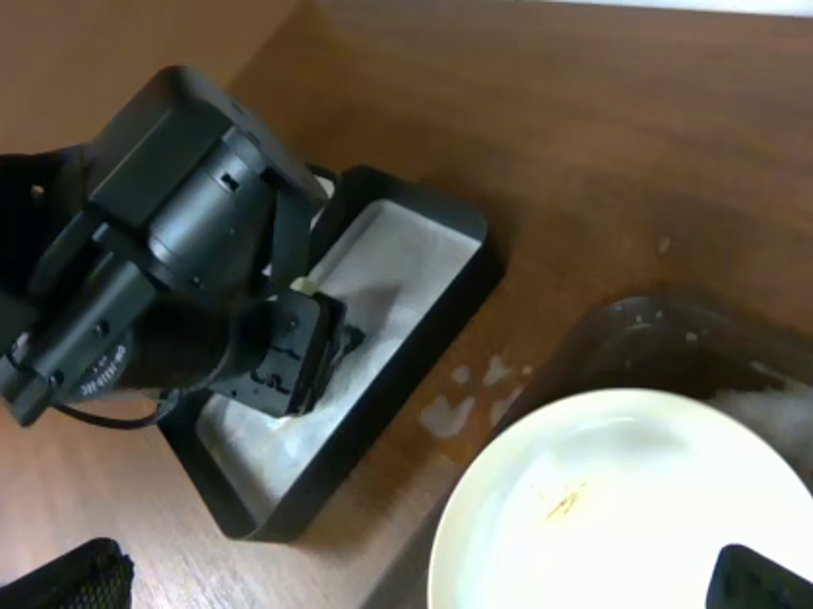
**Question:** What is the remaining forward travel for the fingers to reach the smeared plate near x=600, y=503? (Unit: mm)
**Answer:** 189 mm

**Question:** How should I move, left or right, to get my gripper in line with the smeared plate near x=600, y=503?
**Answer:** Right

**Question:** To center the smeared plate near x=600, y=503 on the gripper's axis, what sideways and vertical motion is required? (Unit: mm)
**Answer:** Right by 94 mm and down by 138 mm

